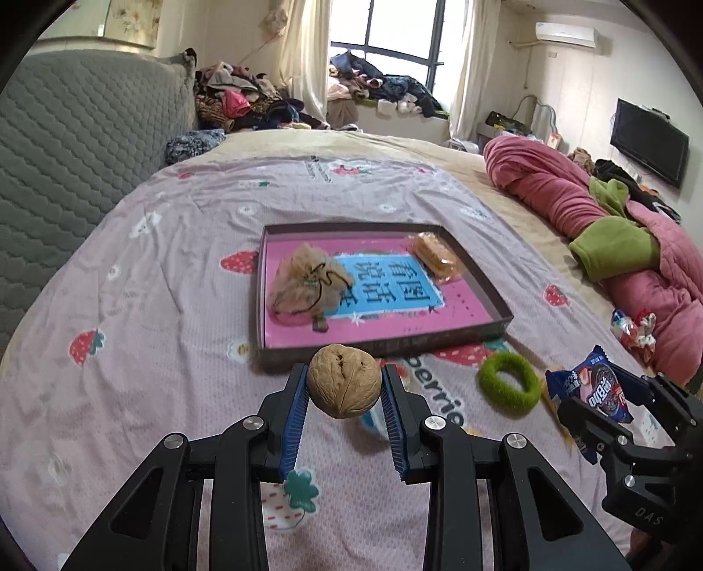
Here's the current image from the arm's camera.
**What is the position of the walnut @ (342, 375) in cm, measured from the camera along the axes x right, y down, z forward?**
(-0.2, 2.9, 10.4)

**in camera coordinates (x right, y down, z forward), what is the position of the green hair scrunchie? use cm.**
(16.4, 9.7, 21.3)

